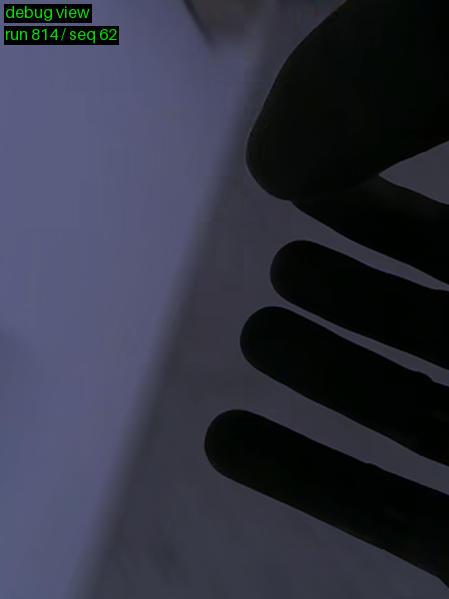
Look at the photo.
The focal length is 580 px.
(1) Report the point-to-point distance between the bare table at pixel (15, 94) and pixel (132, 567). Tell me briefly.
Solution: That's roughly 17.2 in.
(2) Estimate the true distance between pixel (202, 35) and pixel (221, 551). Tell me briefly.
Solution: Around 20.1 in.
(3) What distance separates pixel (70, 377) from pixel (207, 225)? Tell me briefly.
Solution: I'd say 11.8 in.
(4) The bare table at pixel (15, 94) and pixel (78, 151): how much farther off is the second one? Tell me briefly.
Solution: 2.8 in.
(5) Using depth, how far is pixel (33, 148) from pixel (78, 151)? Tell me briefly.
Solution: Estimated: 2.1 in.
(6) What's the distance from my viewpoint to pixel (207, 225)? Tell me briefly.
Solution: Roughly 27.8 in.
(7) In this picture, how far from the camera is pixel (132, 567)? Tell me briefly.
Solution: Its depth is about 22.0 in.
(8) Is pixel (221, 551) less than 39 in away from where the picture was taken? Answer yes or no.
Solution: yes
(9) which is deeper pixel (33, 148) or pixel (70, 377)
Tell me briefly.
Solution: Pixel (70, 377) sits farther back.
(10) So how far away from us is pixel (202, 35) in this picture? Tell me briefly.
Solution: Looks like 23.1 in.
